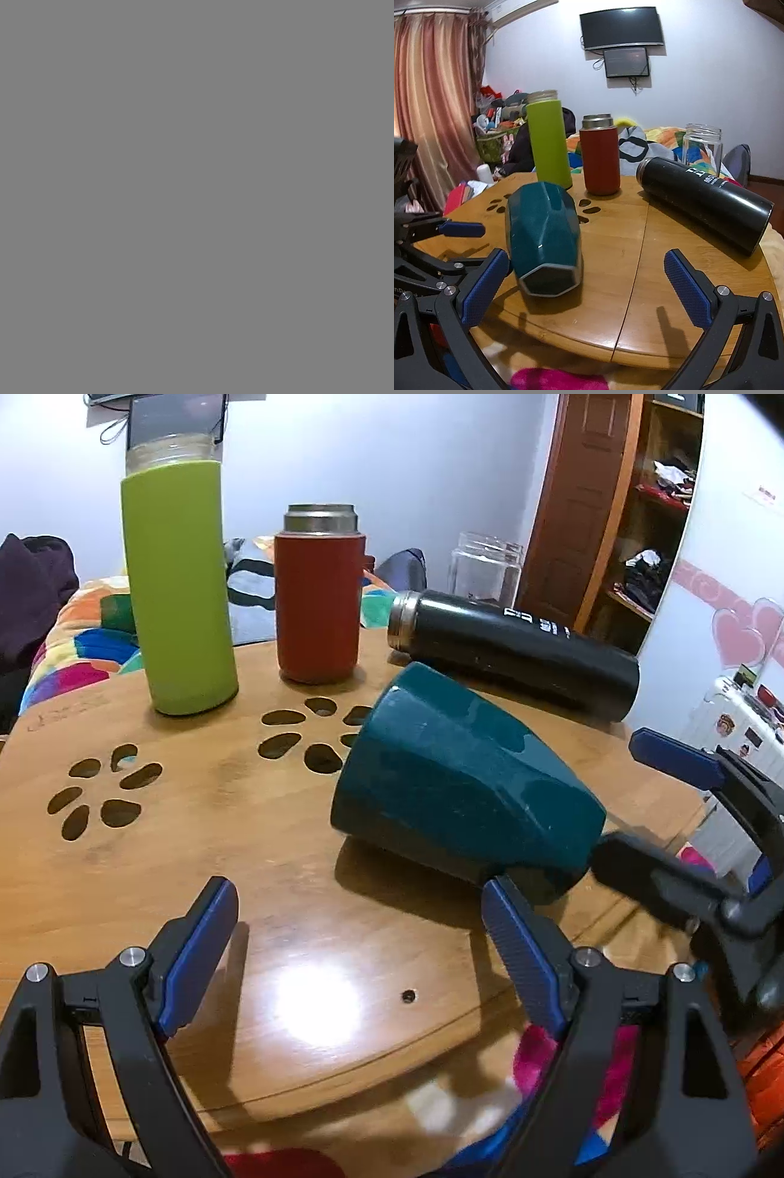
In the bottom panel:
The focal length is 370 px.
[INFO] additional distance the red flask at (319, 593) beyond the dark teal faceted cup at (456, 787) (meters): 0.097
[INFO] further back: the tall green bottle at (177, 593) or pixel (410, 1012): tall green bottle at (177, 593)
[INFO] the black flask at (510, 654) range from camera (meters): 0.263
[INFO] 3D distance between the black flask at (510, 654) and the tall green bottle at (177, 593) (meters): 0.234
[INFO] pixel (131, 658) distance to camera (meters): 0.410
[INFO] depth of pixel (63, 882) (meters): 0.118
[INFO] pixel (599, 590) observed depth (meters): 1.192
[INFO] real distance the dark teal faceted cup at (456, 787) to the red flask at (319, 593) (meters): 0.170
